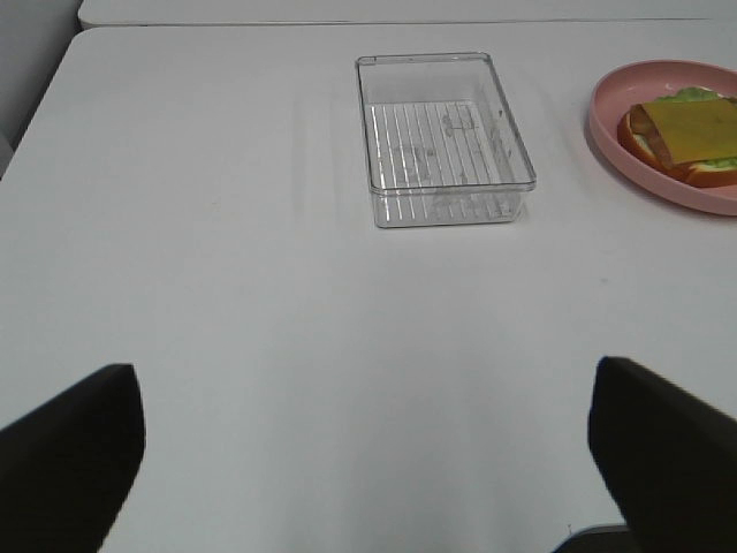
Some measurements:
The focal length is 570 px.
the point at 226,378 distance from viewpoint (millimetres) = 388
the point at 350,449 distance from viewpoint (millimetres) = 357
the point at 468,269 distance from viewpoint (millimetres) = 454
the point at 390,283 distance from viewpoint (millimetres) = 443
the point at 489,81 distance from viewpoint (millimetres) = 555
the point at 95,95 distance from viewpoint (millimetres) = 589
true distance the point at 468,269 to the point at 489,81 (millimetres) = 209
